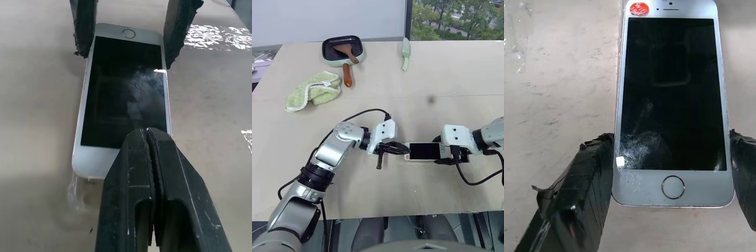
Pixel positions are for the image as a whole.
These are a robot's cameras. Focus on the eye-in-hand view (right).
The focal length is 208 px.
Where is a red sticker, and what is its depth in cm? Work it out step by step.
Location: (639, 8)
Opposite edges: (629, 9), (649, 9)
Span in the image = 649 − 629 = 20 px
Physical span ≈ 1.1 cm
Distance = focal length × physical span ÷ span in the image = 208 × 1.1 ÷ 20 = 11.4 cm
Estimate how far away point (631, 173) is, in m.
0.10
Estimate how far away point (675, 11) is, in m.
0.12
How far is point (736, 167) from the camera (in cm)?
9.1
